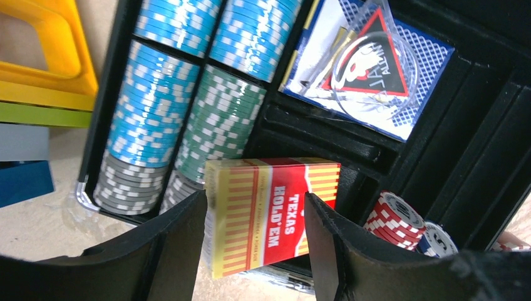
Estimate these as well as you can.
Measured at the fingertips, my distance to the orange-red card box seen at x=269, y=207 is 1.8cm.
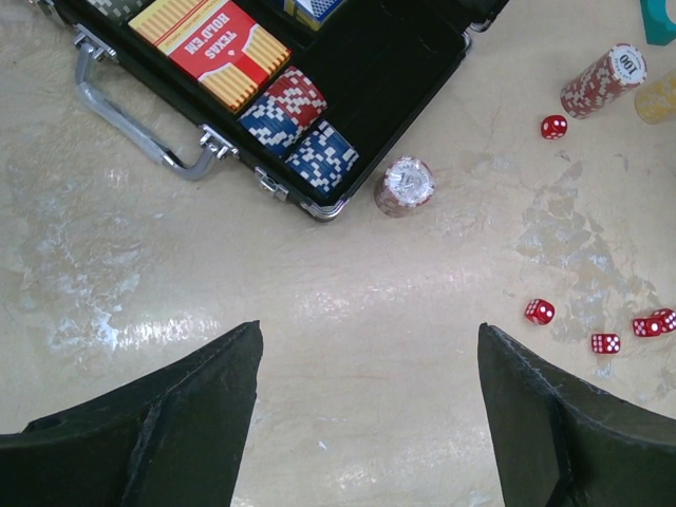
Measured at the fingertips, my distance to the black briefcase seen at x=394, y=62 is 30.2cm.
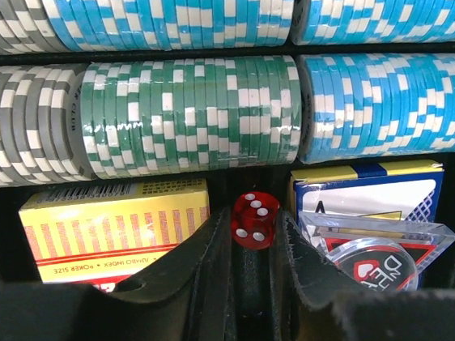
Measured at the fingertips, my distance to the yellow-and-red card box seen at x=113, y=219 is 5.4cm.
